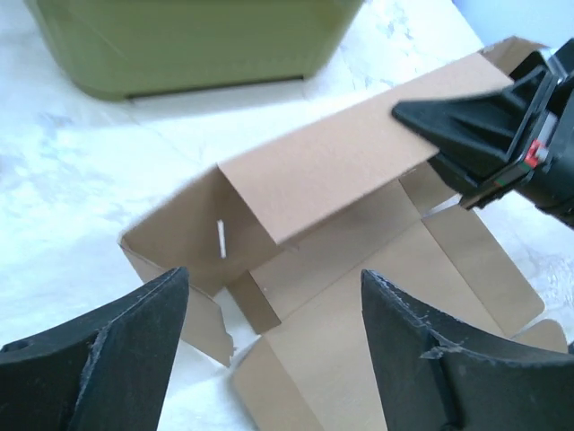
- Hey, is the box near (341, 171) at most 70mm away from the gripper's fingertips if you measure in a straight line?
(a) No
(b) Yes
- a
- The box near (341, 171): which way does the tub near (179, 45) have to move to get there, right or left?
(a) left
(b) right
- b
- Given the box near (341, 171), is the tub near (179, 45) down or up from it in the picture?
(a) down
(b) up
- b
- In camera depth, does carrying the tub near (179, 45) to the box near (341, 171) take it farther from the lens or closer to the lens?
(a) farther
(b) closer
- b
